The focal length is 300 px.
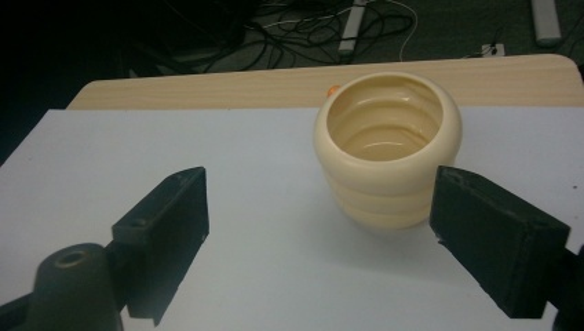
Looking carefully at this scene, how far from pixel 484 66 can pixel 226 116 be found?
1.067 ft

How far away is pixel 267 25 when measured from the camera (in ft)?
5.597

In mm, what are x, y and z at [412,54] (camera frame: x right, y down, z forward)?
(518, -473, 1277)

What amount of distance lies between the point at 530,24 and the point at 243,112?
4.532ft

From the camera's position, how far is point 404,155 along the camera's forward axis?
0.897 feet

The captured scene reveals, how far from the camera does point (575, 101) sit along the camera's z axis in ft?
0.981

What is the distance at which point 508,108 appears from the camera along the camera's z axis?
0.291m

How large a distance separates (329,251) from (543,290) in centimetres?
21.1

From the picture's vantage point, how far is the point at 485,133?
11.19 inches

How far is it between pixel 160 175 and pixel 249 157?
0.404ft

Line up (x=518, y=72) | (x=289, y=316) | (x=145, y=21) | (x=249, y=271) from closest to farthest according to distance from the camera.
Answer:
(x=289, y=316) → (x=249, y=271) → (x=518, y=72) → (x=145, y=21)

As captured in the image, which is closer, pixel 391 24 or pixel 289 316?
pixel 289 316

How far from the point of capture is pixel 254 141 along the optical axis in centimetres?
36.5

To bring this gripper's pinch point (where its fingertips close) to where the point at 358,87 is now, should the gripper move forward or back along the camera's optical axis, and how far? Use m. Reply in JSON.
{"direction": "forward", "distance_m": 0.126}

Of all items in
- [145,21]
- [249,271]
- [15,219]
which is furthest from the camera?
[145,21]

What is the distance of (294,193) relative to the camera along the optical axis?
0.310 meters

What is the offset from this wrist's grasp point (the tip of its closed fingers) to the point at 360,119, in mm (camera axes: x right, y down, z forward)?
(51, -46, 149)

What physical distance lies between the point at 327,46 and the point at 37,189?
1.314 meters

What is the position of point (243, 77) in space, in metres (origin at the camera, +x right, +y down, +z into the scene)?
(-0.077, -0.138, 0.475)

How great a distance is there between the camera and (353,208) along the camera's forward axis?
0.798 feet

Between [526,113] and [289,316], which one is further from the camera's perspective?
[526,113]

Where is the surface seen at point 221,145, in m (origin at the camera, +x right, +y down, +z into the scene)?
(-0.089, -0.025, 0.378)

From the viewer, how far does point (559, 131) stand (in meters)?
0.266

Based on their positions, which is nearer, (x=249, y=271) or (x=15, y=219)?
(x=249, y=271)

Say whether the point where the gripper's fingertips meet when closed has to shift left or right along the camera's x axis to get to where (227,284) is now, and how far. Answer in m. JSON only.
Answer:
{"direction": "left", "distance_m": 0.068}

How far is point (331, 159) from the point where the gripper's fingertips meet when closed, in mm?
95

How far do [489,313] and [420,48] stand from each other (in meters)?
1.299
